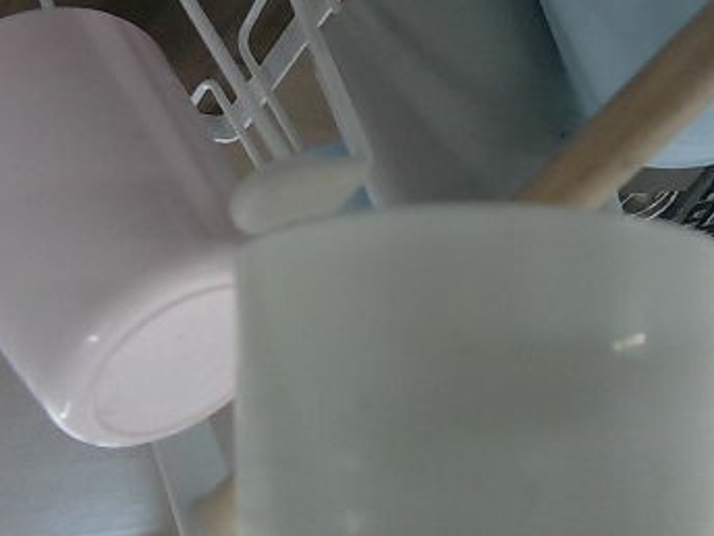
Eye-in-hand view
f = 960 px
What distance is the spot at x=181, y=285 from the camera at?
7.5 inches
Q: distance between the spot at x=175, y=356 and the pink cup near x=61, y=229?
1.4 inches
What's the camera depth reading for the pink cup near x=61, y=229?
7.6 inches
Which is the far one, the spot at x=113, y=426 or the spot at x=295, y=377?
The spot at x=113, y=426
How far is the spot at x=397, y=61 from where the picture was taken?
9.4 inches
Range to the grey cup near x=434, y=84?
9.2 inches
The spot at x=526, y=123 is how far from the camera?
9.0 inches
